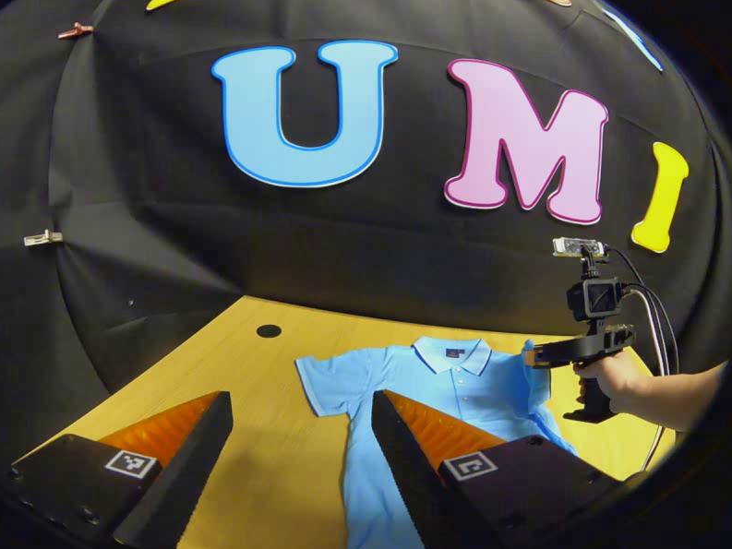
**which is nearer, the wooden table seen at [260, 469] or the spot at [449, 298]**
The wooden table seen at [260, 469].

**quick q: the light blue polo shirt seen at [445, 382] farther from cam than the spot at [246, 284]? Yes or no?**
No.

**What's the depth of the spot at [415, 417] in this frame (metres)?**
Roughly 0.124 m.

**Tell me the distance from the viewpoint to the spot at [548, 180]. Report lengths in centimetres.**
Roughly 44.9 cm.

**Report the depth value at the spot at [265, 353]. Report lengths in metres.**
Roughly 0.500 m.

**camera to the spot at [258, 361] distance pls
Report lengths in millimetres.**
Roughly 476 mm.

